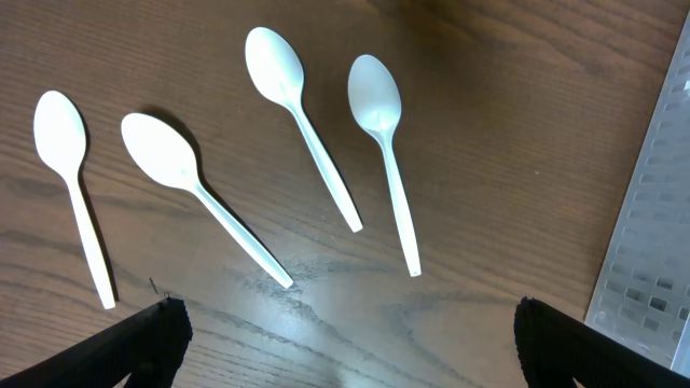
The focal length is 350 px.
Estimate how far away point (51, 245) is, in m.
0.265
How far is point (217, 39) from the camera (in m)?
0.259
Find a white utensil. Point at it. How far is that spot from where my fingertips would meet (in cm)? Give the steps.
Where the fingertips would meet: at (344, 319), depth ≈ 9.5 cm
White utensil: at (276, 73), depth ≈ 25.6 cm
Forward = object depth − fingertip depth = 25.6 − 9.5 = 16.1 cm
Right of the fingertips ≈ -5.1 cm
Down from the fingertips ≈ -12.3 cm
Total distance = √(forward² + right² + down²) = √(16.1² + (-5.1)² + (-12.3)²) = 20.9 cm
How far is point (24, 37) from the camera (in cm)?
25.9
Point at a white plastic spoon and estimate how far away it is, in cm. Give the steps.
Position in the image: (159, 149)
Edge pixels: (125, 116), (292, 282)
Size in the image = √((292 − 125)² + (282 − 116)²) = 235 px
Physical size ≈ 17.5 cm
Depth = focal length × physical size / size in the image = 350 × 17.5 / 235 = 26.1 cm
